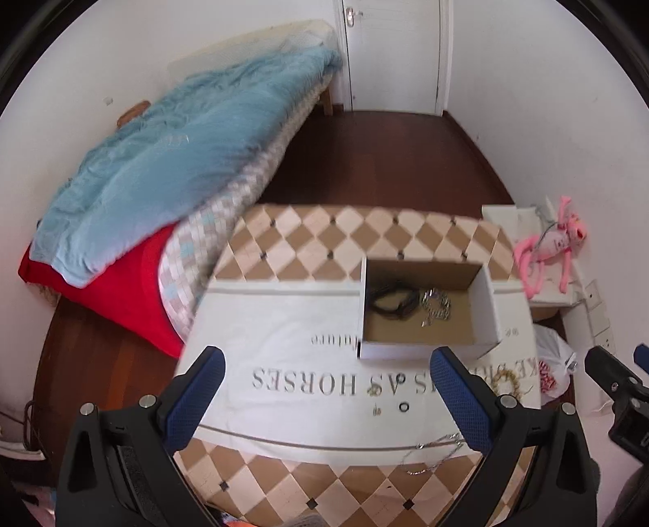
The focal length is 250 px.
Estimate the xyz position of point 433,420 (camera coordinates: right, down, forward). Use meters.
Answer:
(0.141, 0.201, 0.253)

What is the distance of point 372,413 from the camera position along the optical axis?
0.893 ft

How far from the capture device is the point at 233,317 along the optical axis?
37.5 centimetres

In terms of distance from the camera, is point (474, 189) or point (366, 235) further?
point (474, 189)

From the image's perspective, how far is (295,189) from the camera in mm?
1318

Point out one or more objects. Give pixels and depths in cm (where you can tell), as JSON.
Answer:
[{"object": "silver chain", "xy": [438, 306]}, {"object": "white printed cloth", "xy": [284, 337], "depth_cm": 35.0}, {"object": "black cord", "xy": [395, 302]}]

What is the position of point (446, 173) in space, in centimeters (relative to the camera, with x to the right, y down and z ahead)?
(74.0, -55.5, 132.4)

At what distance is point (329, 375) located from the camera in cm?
31.0

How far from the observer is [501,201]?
1.12 m

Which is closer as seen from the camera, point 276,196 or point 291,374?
point 291,374

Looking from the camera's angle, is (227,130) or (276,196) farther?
(276,196)

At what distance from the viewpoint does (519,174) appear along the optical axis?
3.021 ft

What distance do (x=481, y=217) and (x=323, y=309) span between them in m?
1.12

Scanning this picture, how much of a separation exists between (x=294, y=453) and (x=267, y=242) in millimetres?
361

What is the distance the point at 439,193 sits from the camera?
3.981 feet

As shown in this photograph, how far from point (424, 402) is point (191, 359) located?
0.35 metres

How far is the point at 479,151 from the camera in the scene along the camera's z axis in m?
1.34

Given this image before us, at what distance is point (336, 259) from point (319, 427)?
267 mm
